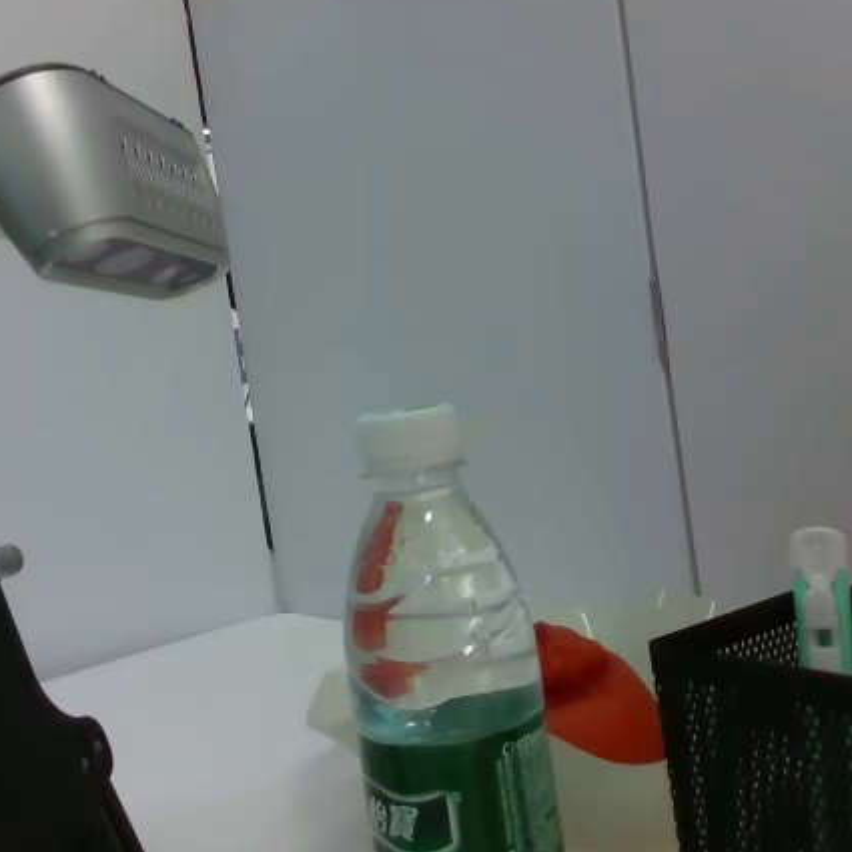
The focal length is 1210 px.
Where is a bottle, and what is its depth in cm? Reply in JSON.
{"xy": [442, 640], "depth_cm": 35.3}
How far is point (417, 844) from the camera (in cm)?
35.8
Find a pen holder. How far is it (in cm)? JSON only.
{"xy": [810, 776], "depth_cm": 28.9}
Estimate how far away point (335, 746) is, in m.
0.612
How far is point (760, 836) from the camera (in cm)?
30.4
